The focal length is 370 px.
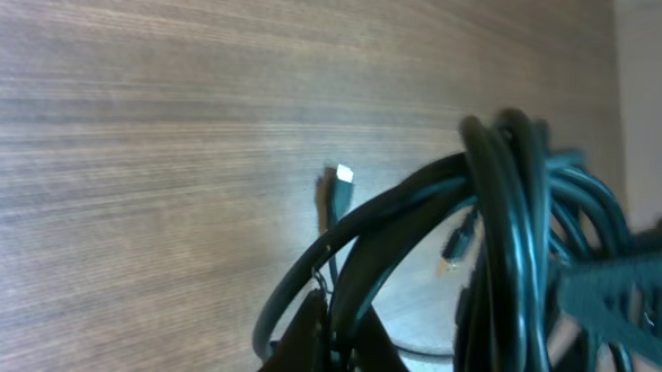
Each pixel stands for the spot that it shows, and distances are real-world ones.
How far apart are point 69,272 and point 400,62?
0.969 feet

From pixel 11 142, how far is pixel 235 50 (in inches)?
5.31

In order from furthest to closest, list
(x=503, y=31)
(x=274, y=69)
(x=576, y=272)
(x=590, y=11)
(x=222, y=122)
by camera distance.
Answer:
1. (x=590, y=11)
2. (x=503, y=31)
3. (x=274, y=69)
4. (x=222, y=122)
5. (x=576, y=272)

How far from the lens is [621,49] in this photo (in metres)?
0.643

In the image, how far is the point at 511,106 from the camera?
1.442 ft

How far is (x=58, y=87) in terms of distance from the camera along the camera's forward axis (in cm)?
19.5

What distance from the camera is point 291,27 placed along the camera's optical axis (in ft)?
0.898

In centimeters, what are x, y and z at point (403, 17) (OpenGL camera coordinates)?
(6.8, 15.9, -34.0)

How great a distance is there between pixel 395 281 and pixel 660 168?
60.8 cm

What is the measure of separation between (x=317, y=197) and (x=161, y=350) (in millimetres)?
142

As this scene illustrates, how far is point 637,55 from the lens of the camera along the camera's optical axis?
2.056 ft

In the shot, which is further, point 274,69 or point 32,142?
point 274,69

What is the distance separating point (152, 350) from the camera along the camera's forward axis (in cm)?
21.8

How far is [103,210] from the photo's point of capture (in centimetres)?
20.5

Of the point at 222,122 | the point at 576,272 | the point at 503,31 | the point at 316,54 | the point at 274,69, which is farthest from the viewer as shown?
the point at 503,31

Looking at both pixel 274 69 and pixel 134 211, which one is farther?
pixel 274 69

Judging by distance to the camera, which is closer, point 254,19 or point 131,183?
point 131,183

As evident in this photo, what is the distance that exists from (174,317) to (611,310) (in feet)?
0.724

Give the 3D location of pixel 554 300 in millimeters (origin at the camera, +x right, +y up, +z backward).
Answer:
(79, -41, -128)

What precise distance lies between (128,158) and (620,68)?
80.6 centimetres

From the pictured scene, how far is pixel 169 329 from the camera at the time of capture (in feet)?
0.733

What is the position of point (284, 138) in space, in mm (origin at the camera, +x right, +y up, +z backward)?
(-34, 35, -269)

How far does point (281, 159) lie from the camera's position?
26.7 centimetres
